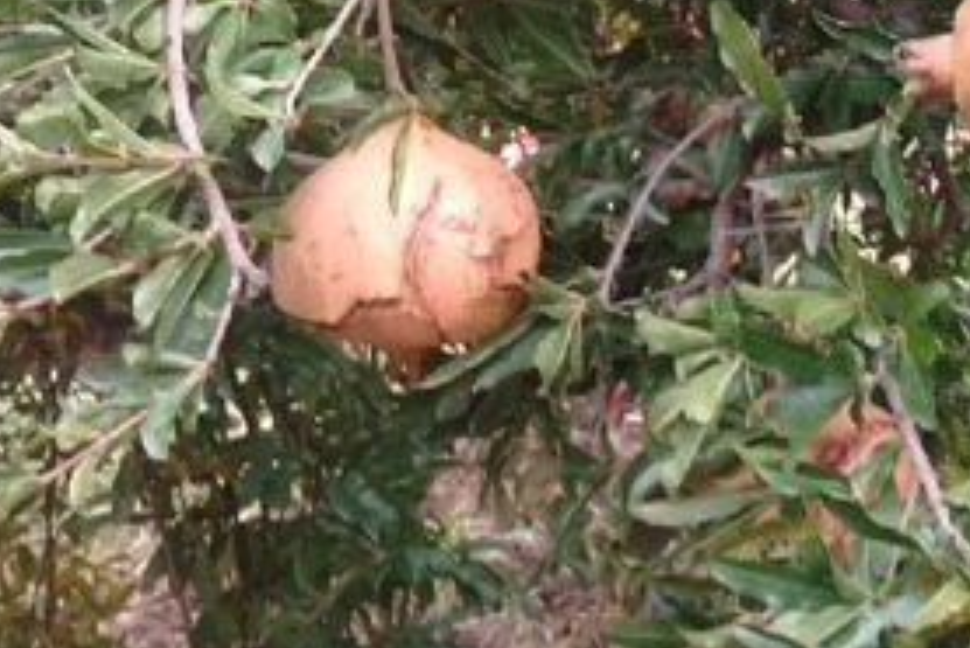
- Ignore everything else; how wide is the pomegranate at column 407, row 243?
- 8.9 cm
- How far off is the pomegranate at column 407, row 243 from whoever took this picture?
- 98.7 cm
